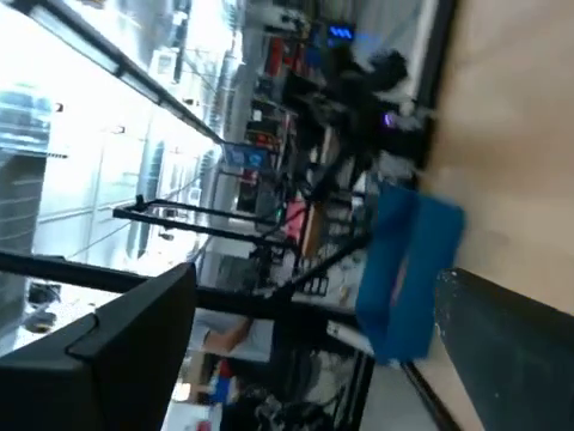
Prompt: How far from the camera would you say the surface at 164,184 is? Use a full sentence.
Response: Measured from the camera, the surface at 164,184 is 174.4 inches away.

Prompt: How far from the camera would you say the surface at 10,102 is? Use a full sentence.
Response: Measured from the camera, the surface at 10,102 is 92.3 inches away.

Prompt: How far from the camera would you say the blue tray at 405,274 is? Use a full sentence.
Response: Measured from the camera, the blue tray at 405,274 is 21.6 inches away.

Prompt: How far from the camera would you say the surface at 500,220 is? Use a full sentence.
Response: Measured from the camera, the surface at 500,220 is 18.2 inches away.

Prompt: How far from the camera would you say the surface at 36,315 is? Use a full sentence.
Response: Measured from the camera, the surface at 36,315 is 138.0 inches away.

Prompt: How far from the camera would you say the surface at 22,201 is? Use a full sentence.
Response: Measured from the camera, the surface at 22,201 is 103.5 inches away.

